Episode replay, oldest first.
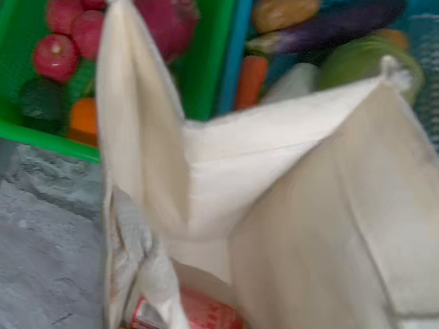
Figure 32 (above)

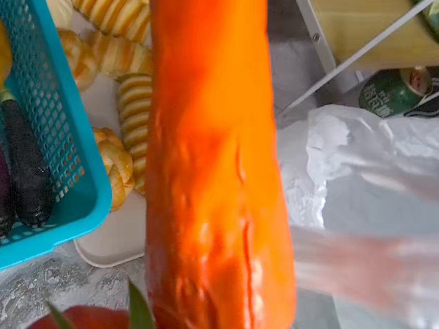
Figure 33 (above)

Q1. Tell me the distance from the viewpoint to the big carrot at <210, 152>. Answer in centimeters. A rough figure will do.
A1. 8

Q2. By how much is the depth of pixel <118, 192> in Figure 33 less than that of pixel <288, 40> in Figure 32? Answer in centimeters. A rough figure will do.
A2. 17

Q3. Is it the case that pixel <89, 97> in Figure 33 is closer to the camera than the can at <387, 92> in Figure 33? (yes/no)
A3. Yes

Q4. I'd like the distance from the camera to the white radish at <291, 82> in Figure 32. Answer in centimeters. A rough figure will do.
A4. 48

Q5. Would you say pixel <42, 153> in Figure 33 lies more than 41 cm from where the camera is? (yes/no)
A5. No

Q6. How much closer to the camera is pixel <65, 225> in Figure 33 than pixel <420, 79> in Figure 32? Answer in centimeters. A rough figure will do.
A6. 21

